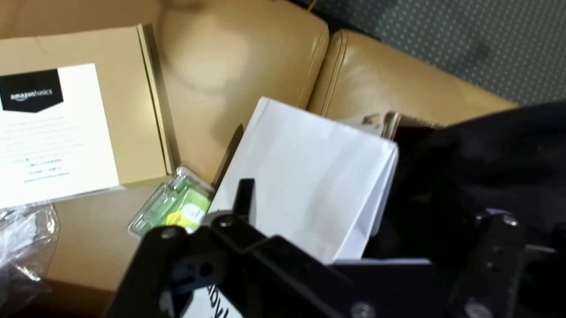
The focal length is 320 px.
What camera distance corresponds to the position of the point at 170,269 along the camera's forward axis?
9.2 centimetres

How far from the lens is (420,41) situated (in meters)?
1.028

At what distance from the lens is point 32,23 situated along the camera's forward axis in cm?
38.6

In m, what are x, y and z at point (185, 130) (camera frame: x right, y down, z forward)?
(-0.126, -0.036, 0.411)

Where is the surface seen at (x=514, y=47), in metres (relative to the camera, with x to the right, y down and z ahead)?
(0.782, -0.384, 1.107)

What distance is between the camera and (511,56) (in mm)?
1104

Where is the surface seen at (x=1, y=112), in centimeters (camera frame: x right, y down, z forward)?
(-28.2, -4.6, 32.2)

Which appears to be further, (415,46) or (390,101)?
(415,46)

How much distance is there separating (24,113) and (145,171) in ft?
0.423

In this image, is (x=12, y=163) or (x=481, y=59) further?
(x=481, y=59)

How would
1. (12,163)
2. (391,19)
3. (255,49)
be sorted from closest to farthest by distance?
(12,163) → (255,49) → (391,19)

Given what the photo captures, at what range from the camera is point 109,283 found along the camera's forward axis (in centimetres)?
37.3

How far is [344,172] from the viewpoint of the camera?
0.174 metres

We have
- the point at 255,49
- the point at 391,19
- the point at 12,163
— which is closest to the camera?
the point at 12,163

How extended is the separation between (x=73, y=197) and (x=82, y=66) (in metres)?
0.141

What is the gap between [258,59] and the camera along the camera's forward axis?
44.4 cm

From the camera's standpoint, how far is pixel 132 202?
382 millimetres

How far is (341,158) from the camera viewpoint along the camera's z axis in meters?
0.180

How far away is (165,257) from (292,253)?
0.037 m

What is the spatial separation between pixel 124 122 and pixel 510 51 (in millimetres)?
1250

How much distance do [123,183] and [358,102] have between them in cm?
32.4

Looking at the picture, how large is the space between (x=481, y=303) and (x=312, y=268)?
0.038m

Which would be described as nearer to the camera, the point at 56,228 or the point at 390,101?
the point at 56,228
